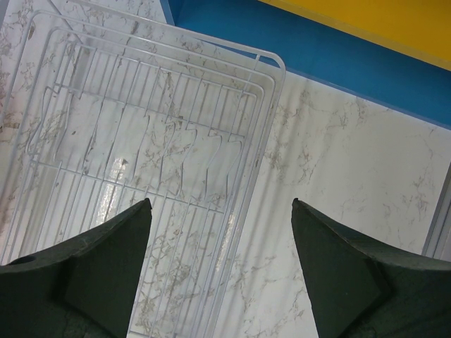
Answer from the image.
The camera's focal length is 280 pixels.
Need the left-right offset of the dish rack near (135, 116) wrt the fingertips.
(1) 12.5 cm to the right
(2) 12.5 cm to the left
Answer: (2) 12.5 cm to the left
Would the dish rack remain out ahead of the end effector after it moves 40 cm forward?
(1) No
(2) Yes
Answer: (1) No
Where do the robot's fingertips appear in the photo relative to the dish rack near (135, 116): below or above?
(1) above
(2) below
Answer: (2) below
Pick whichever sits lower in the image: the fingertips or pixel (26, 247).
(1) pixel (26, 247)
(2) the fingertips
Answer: (1) pixel (26, 247)
